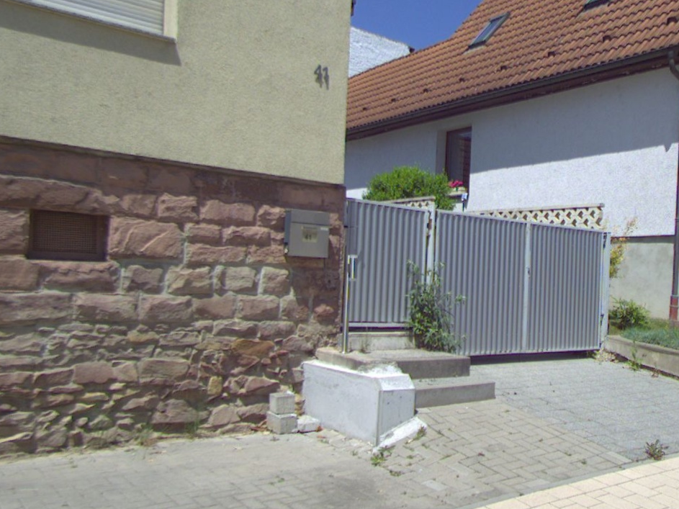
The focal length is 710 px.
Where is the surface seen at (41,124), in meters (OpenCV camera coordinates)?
(-1.94, -0.82, 5.13)

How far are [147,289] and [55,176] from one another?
0.96 meters

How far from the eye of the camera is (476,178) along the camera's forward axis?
1360 centimetres

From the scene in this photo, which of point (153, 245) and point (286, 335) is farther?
point (286, 335)

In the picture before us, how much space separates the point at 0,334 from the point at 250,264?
1.79 m

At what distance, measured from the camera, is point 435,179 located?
524 inches

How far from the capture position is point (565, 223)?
8.12 metres

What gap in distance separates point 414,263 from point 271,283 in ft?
5.07

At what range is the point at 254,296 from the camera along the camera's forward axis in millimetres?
5961

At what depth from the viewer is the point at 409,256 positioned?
688 centimetres

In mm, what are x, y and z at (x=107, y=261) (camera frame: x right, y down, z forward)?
(-1612, 57, 5376)

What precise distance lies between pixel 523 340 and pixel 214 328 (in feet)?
11.7

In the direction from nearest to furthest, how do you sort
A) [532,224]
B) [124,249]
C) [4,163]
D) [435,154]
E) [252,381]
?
[4,163]
[124,249]
[252,381]
[532,224]
[435,154]

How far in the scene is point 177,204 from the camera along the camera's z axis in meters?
5.61

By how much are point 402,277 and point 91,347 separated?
2.79m

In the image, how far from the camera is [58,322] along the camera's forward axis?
522 cm

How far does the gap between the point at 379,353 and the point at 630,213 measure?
610 cm

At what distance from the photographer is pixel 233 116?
5.80 m

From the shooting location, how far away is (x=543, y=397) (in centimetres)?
631

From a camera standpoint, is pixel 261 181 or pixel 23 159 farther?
pixel 261 181

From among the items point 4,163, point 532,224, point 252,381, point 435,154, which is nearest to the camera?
point 4,163

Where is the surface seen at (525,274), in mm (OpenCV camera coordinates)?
(2040, 211, 7653)

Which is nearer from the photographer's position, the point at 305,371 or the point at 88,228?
the point at 88,228
